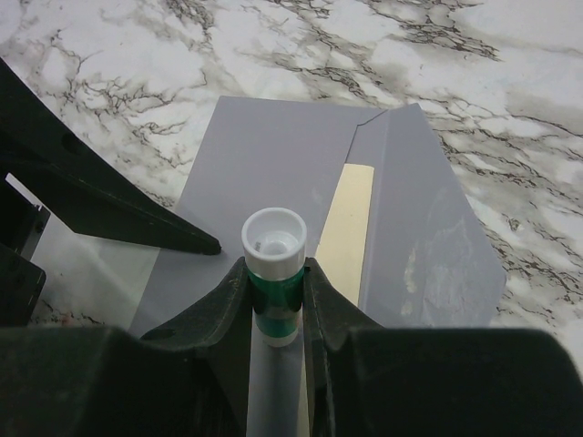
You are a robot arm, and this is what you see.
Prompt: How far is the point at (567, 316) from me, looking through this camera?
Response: 15.5 centimetres

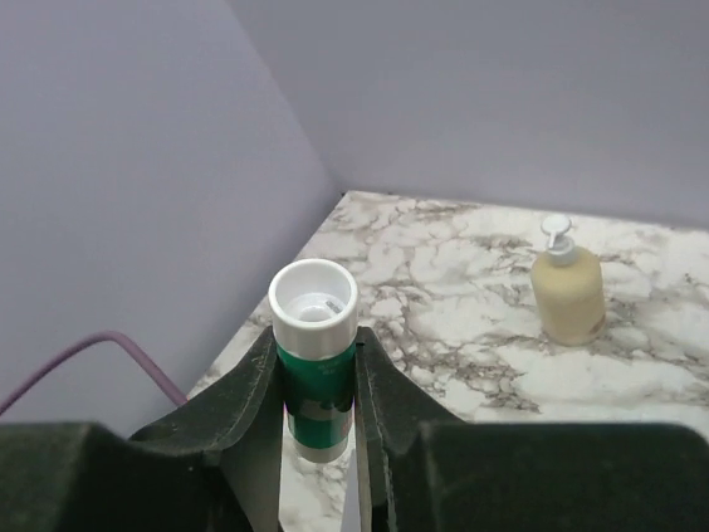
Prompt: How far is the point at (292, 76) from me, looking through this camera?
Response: 90.3 centimetres

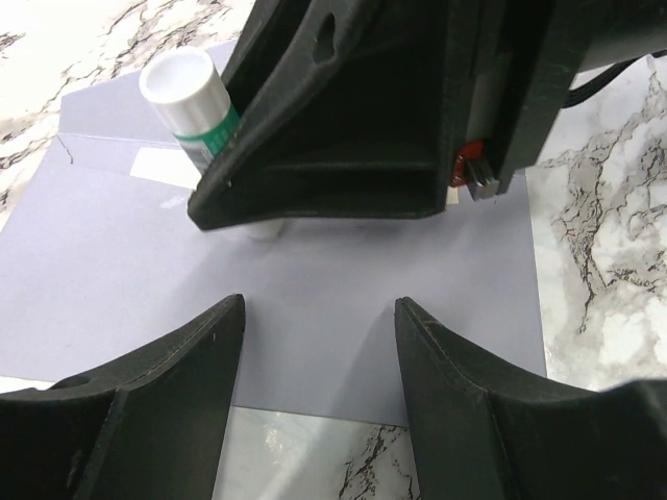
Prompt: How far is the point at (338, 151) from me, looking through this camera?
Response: 11.3 centimetres

